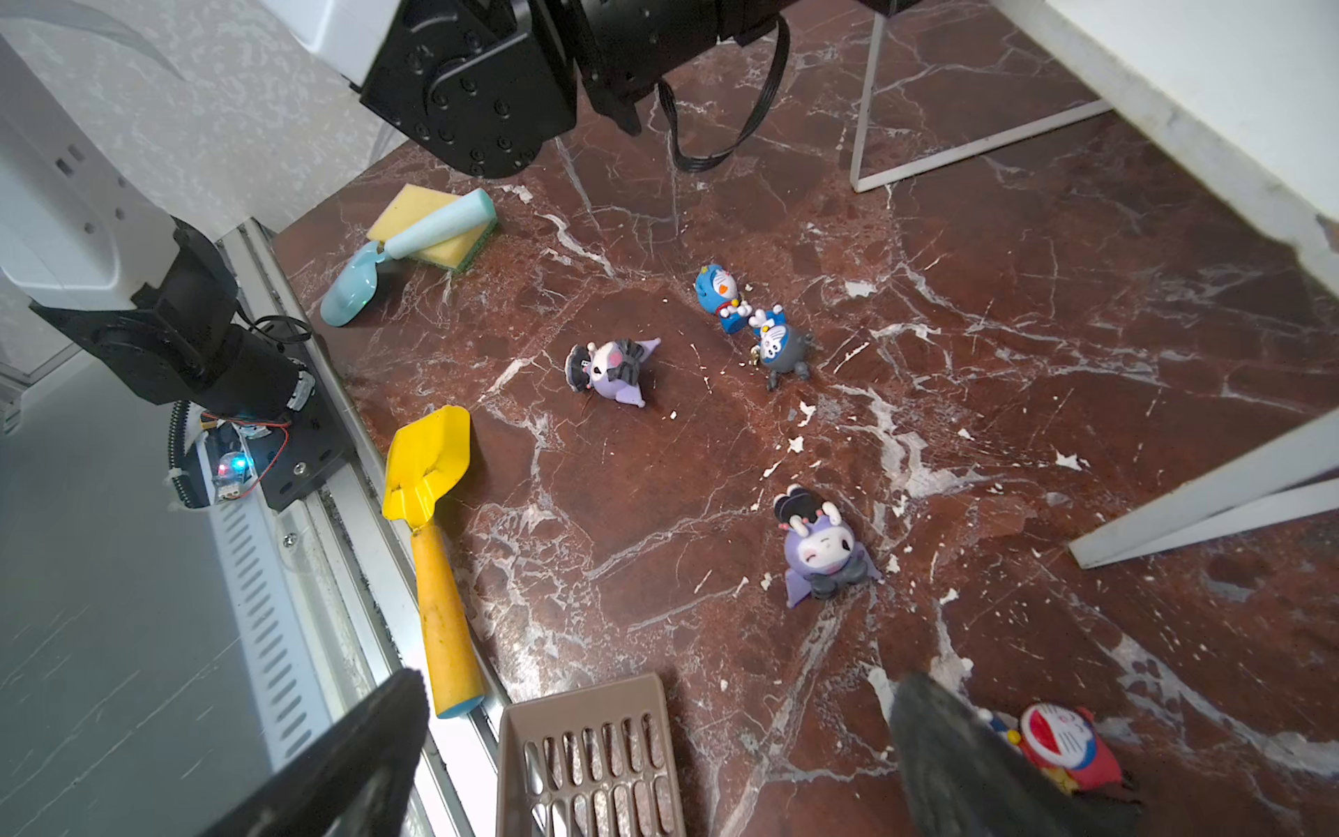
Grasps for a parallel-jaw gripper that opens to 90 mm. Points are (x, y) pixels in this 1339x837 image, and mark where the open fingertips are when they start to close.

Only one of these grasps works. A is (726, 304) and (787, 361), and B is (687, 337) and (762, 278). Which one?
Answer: B

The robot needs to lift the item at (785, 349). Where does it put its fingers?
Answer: [[716, 355], [794, 307]]

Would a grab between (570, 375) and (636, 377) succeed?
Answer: No

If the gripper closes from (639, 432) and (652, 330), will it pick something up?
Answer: Yes

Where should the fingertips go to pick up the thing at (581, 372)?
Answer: [[567, 388], [658, 375]]

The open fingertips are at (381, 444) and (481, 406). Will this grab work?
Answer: No

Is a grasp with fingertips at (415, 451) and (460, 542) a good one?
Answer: No

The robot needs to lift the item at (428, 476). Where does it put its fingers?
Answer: [[398, 559], [477, 516]]

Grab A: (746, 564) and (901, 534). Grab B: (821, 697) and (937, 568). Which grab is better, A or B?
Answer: A

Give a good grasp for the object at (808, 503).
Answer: [[767, 591], [844, 509]]

